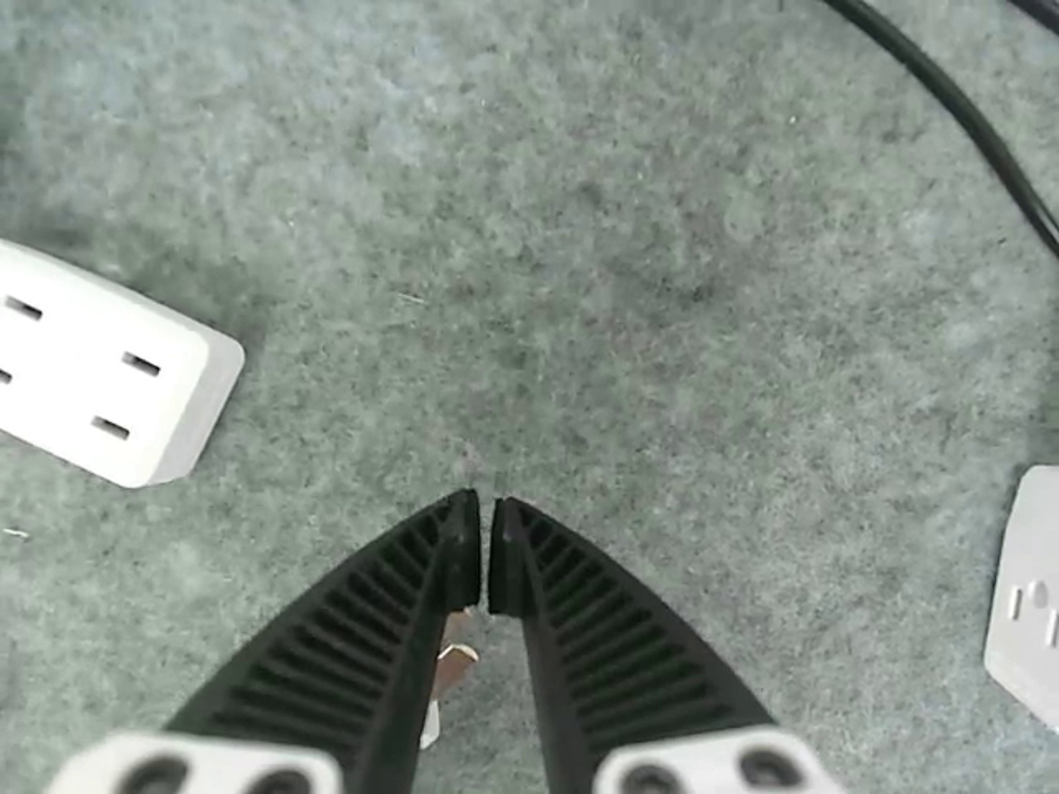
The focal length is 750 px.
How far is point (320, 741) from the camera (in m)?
0.079
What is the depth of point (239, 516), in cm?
14.9
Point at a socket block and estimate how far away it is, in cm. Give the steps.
Pixel: (100, 389)
Endpoints: (51, 454), (128, 289)
Apparent span = sqrt((128 - 51)^2 + (454 - 289)^2) = 182 px
Actual span: about 3.1 cm
Distance from the camera = focal length * actual span / apparent span = 750 * 3.1 / 182 = 12.8 cm
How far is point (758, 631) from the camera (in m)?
0.159
